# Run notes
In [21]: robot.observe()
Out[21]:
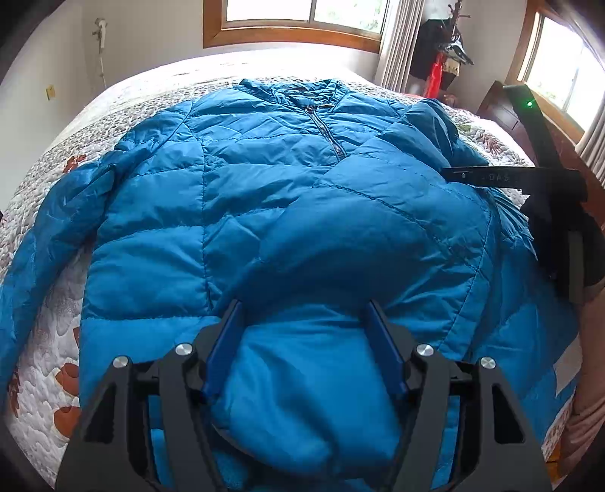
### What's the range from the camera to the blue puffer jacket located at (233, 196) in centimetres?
Looks like 15.5 centimetres.

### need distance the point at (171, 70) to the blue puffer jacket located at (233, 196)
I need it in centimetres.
Estimated: 86.0 centimetres.

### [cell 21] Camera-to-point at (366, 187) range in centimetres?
The camera is 13.9 centimetres from the point at (366, 187).

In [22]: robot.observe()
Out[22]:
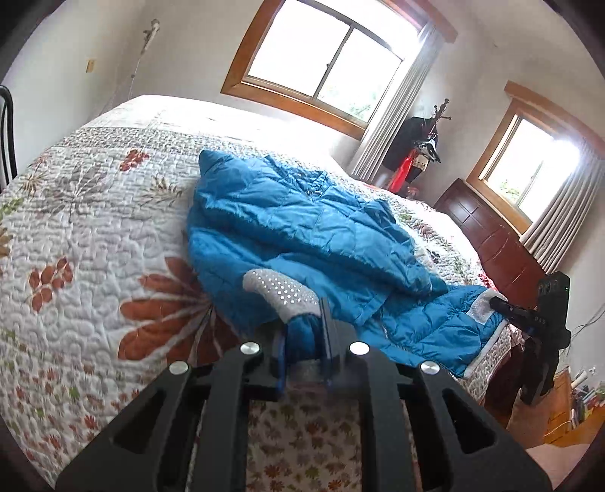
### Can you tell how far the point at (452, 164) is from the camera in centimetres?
The camera is 232.2 centimetres from the point at (452, 164).

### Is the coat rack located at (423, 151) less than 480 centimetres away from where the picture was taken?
yes

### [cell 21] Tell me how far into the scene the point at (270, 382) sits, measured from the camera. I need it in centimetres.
The camera is 8.7 centimetres from the point at (270, 382).

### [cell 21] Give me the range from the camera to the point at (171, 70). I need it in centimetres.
55.9 centimetres or so.

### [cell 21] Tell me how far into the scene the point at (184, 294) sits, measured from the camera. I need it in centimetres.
11.5 centimetres, roughly.

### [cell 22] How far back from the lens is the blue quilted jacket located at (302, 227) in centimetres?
About 32.2 centimetres.

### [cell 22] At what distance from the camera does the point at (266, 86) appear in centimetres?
Maybe 165.2 centimetres.

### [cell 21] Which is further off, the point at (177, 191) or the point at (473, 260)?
The point at (177, 191) is the more distant one.

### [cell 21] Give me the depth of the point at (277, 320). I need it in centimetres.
Maybe 11.2 centimetres.

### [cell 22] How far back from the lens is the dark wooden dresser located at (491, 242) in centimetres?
About 180.9 centimetres.

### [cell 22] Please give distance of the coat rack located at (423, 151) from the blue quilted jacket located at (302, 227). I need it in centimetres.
246.9 centimetres

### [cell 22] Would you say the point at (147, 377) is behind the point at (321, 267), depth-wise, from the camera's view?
no

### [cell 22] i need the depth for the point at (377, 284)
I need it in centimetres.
Its depth is about 31.6 centimetres.

